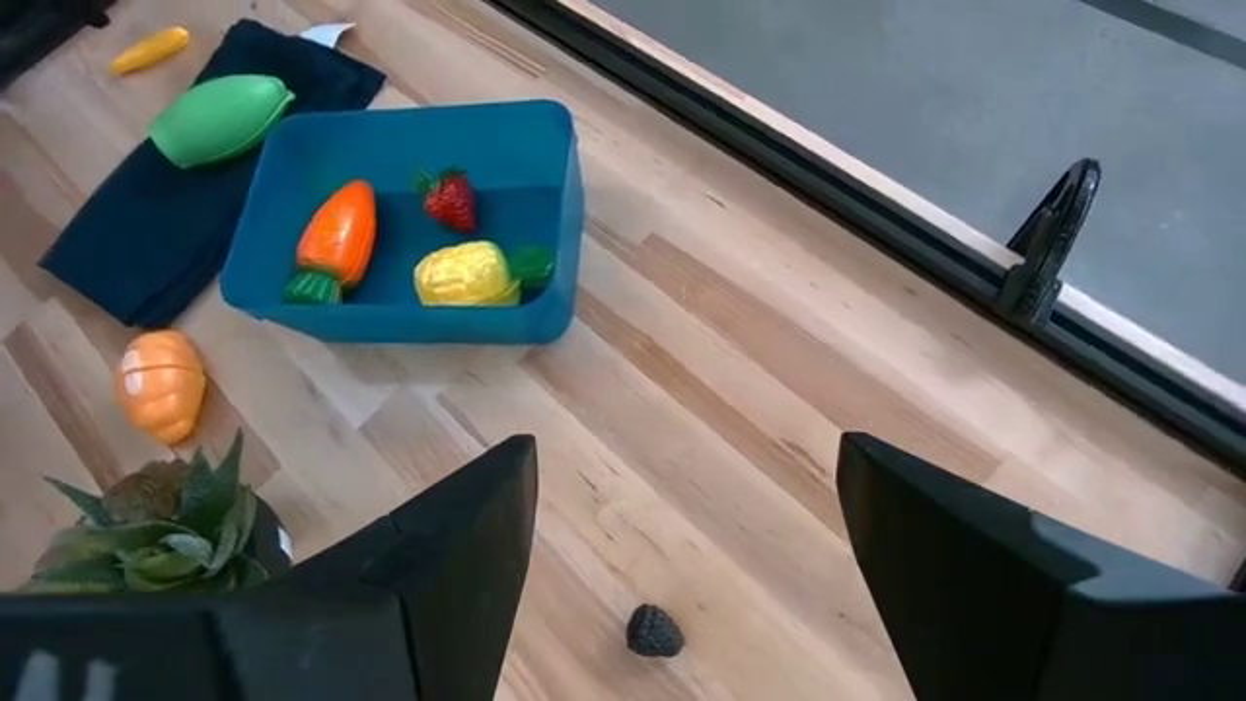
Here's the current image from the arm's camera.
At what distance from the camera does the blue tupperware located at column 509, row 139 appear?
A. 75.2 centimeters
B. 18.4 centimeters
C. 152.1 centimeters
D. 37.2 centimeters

D

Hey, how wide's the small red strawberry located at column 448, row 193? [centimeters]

3.0 centimeters

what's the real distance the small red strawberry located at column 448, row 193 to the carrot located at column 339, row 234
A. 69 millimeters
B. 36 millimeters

A

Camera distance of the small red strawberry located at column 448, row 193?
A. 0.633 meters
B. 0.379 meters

B

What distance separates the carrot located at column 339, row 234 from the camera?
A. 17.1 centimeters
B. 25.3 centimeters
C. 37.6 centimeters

C

